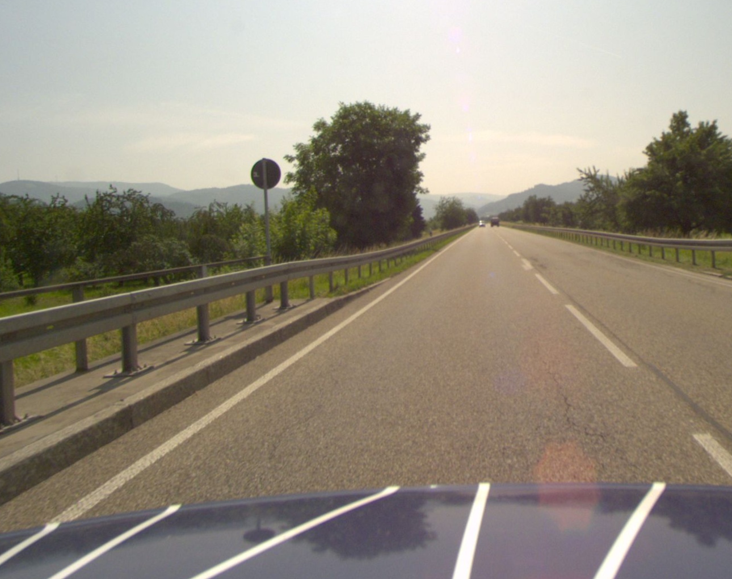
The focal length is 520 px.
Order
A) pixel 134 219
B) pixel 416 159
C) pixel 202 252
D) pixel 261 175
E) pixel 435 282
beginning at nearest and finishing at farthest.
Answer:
pixel 261 175
pixel 435 282
pixel 416 159
pixel 202 252
pixel 134 219

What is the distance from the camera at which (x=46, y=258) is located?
5638 centimetres

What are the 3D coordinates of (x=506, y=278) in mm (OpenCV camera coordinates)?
(4496, -279, 15907)

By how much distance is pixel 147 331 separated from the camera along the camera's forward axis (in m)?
5.91

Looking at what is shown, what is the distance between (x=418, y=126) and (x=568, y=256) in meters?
14.5

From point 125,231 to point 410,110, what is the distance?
107 ft

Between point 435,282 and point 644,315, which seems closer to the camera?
point 644,315

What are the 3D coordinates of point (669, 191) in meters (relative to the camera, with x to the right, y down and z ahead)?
(16.14, -5.02, 24.41)

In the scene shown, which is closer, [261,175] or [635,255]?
[261,175]

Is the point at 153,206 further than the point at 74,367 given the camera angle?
Yes

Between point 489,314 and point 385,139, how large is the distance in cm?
2449

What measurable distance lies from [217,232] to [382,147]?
29.9 m

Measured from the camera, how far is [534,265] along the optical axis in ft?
64.9

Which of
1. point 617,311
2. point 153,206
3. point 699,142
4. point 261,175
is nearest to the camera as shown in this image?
point 617,311

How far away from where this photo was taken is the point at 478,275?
52.8 feet

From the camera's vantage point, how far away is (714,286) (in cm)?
1124

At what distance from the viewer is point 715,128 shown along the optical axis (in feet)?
80.9

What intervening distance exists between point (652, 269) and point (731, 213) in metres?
12.9

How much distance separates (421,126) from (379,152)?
15.8 feet

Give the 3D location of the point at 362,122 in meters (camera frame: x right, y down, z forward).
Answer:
(-0.03, -10.40, 32.26)

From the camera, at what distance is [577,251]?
25.9 m

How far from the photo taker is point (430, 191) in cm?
3703

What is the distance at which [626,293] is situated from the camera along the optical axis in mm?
11226
